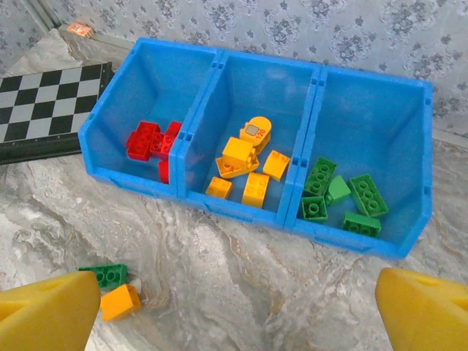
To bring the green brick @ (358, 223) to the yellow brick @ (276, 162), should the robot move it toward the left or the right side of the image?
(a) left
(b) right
a

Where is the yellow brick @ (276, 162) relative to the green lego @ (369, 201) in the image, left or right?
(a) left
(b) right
a

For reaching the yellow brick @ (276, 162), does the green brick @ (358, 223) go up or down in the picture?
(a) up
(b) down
a

